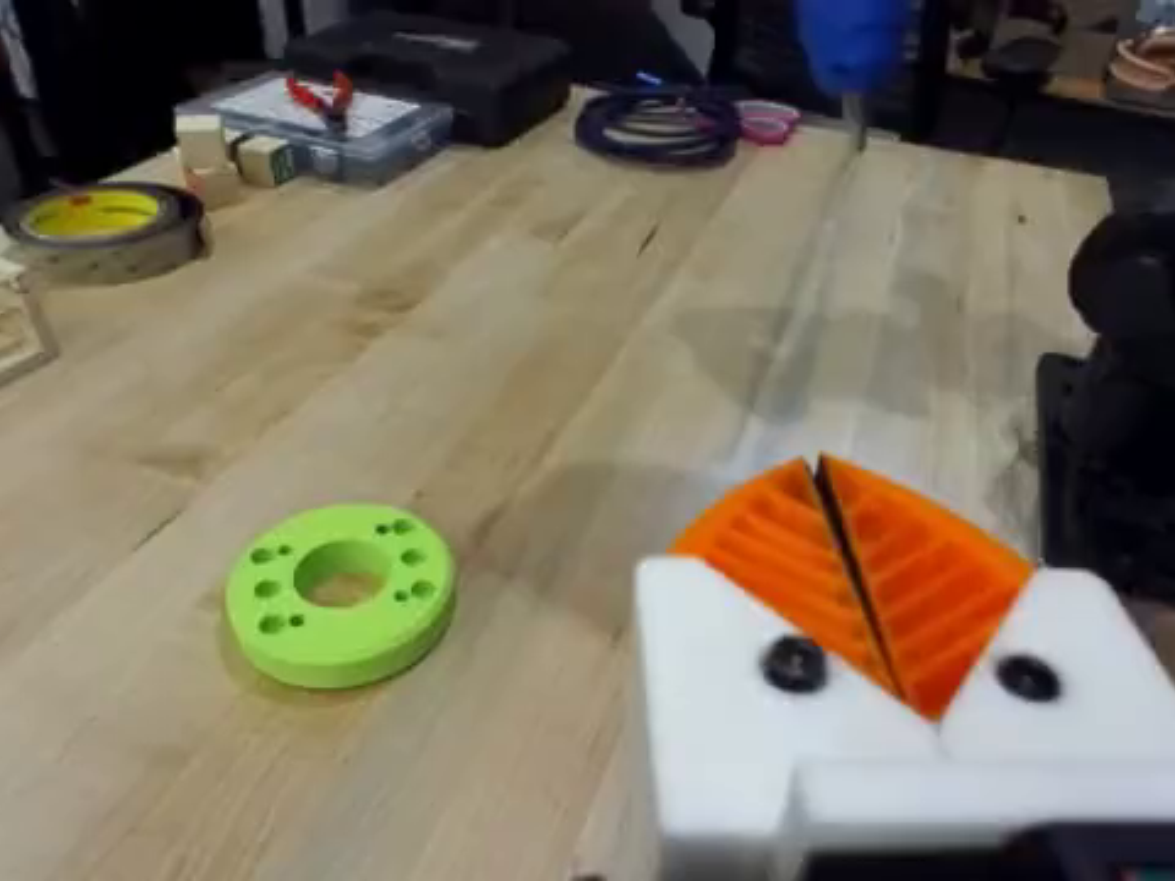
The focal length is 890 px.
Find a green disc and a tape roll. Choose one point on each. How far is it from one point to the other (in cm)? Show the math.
Green disc: at (326, 647), depth ≈ 32.9 cm
Tape roll: at (108, 233), depth ≈ 59.9 cm
Difference in the image plane ≈ 31.6 cm
Depth difference = 59.9 − 32.9 = 27.0 cm
Distance = √(difference in the image plane² + depth difference²) = √(31.6² + 27.0²) = 41.6 cm
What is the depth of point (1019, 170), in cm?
84.9
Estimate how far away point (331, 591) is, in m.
0.373
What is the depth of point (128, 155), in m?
2.301
